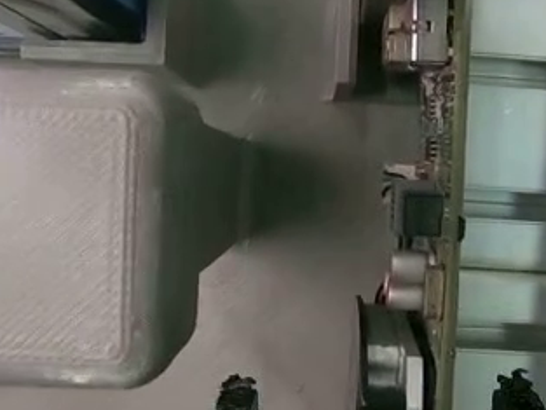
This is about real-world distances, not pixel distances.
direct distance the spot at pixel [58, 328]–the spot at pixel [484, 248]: 0.16 m
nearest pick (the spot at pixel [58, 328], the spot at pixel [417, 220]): the spot at pixel [58, 328]
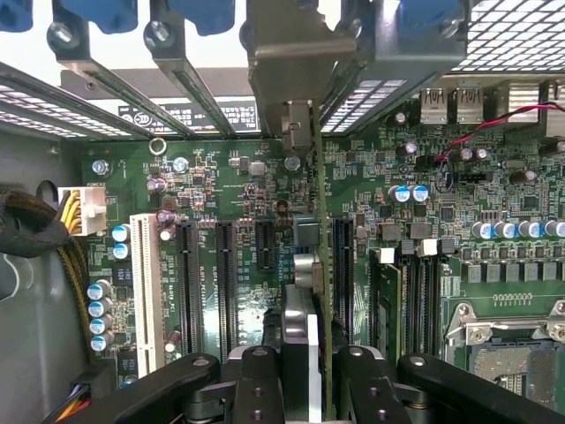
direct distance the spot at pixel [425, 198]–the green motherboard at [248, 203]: 0.09 m
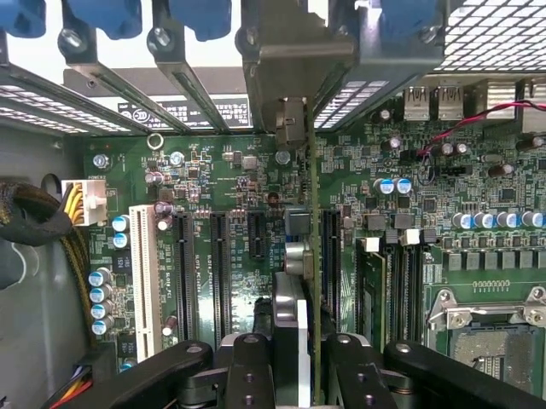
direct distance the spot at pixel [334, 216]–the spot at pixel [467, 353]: 0.11 m
